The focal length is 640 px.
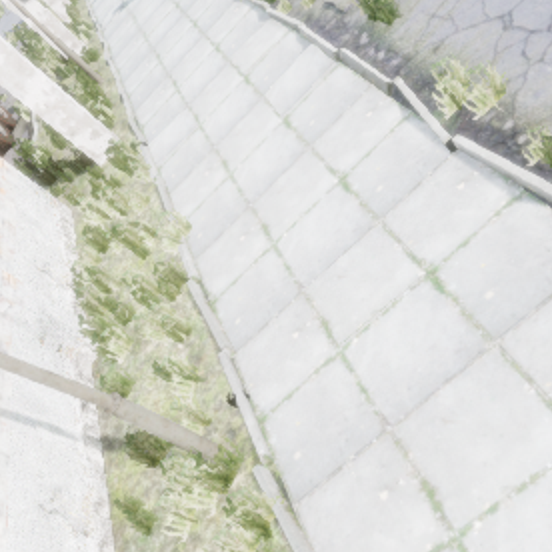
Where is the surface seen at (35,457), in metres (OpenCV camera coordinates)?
(-2.42, 1.83, 6.19)

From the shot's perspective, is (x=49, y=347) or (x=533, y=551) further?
(x=49, y=347)

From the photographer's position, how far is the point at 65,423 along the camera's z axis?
7.02 meters

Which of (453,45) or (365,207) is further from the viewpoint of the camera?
(453,45)

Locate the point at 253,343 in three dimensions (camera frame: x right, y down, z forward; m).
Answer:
(-0.24, 0.72, 6.47)

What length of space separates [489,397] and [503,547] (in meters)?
1.04

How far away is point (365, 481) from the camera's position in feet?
15.3

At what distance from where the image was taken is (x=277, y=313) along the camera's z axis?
21.3 ft

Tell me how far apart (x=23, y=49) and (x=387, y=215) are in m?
22.6

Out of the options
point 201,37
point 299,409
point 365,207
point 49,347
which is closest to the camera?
point 299,409

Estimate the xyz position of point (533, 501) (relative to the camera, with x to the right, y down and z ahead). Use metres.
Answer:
(1.57, 1.39, 3.81)

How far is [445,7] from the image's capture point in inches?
301

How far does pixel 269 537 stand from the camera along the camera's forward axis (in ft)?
15.9

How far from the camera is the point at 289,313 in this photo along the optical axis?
251 inches

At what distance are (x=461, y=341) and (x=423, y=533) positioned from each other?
57.8 inches

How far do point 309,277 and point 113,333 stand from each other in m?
2.82

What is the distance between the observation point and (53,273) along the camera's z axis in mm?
9676

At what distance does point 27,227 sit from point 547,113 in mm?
7740

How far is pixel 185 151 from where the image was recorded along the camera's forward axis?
33.9 feet

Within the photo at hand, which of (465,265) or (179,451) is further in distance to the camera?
(179,451)

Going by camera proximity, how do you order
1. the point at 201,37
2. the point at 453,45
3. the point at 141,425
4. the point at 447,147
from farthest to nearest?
the point at 201,37
the point at 453,45
the point at 447,147
the point at 141,425

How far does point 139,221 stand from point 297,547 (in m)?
5.83

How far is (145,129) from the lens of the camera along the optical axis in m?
12.1
